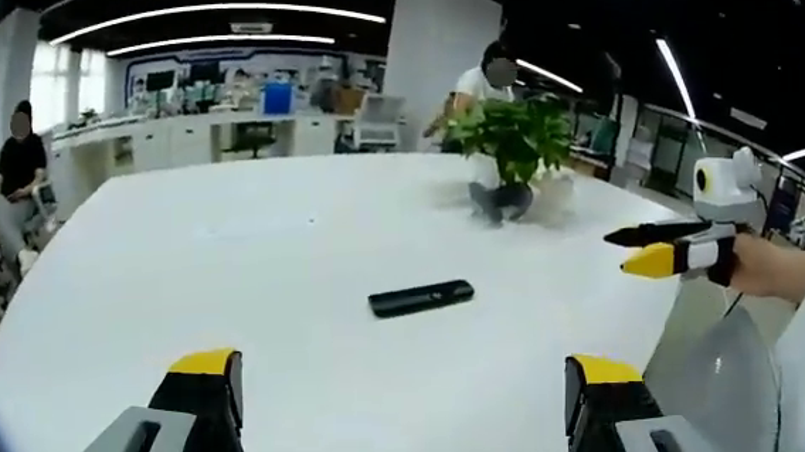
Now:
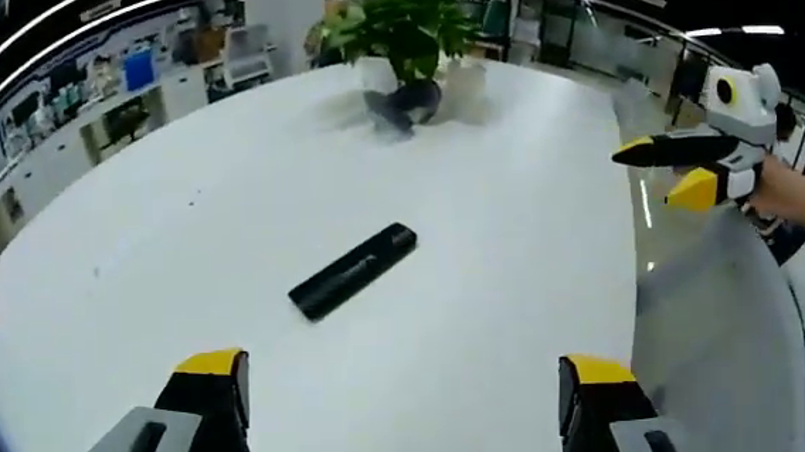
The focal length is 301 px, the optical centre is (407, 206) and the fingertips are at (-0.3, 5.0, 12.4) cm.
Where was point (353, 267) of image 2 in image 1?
[421, 296]
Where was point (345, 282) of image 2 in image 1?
[411, 304]
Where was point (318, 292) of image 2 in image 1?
[389, 303]
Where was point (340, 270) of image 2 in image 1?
[410, 294]
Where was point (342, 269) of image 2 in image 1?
[411, 295]
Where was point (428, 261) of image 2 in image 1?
[480, 310]
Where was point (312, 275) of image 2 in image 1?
[389, 291]
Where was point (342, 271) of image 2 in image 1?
[411, 295]
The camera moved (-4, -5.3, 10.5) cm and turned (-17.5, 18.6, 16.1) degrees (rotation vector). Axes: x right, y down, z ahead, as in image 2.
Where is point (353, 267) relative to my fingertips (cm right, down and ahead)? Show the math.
Same point in image 1: (421, 296)
Lens distortion: small
Without the rotation = (421, 296) rotated by (17.5, -18.6, -16.1) degrees = (335, 210)
Shift in y = 210 − 267 = -57 px
Pixels from centre = 210 − 206 = 4 px
Depth = (focal length × move down − pixels from centre × move ahead) / shift = (301 × (-5.3) − 4 × 10.5) / (-57) = (-1595.3 − 42) / (-57) = -1637.3 / (-57) = 28.7 cm
Right of the camera = (x − centre x) × depth / focal length = (353 − 407) × 28.7 / 301 = -5.1 cm
Down from the camera = (y − centre y) × depth / focal length = (267 − 206) × 28.7 / 301 = 5.8 cm
From the fingertips = (right, down, depth) − fingertips = (-5.1, 5.8, 28.7) − (-0.3, 5.0, 12.4) = (-4.8, 0.8, 16.3) cm
Between the fingers? no
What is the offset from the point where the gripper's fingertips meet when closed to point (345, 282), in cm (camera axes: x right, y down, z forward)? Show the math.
Same point in image 1: (411, 304)
Lens distortion: small
Without the rotation = (411, 304) rotated by (17.5, -18.6, -16.1) degrees = (328, 220)
Shift in y = 220 − 282 = -62 px
Pixels from centre = 220 − 206 = 14 px
Depth = (focal length × move down − pixels from centre × move ahead) / shift = (301 × (-5.3) − 14 × 10.5) / (-62) = (-1595.3 − 147) / (-62) = -1742.3 / (-62) = 28.1 cm
Right of the camera ≈ -6.1 cm
Down from the camera ≈ 7.4 cm
From the fingertips = (right, down, depth) − fingertips = (-6.1, 7.4, 28.1) − (-0.3, 5.0, 12.4) = (-5.8, 2.4, 15.7) cm
Between the fingers? no
